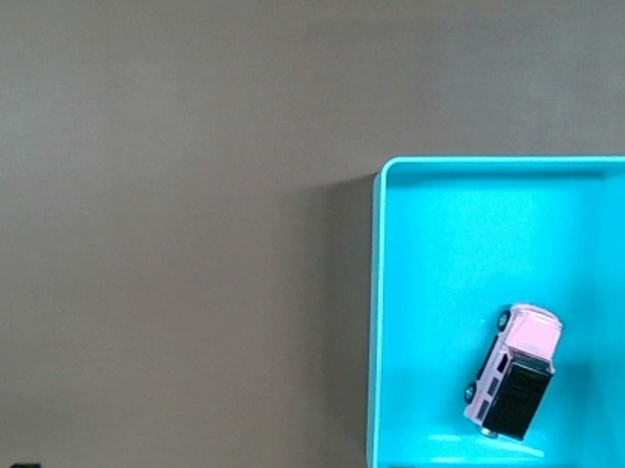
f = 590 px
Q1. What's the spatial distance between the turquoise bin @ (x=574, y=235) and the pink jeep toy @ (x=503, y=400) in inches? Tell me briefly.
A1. Close to 6.8in.

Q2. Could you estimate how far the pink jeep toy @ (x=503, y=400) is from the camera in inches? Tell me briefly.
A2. I'd say 21.0in.

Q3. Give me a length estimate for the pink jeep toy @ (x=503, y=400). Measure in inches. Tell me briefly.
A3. 5.1in, roughly.

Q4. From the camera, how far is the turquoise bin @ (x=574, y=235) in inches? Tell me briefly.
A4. Roughly 21.9in.

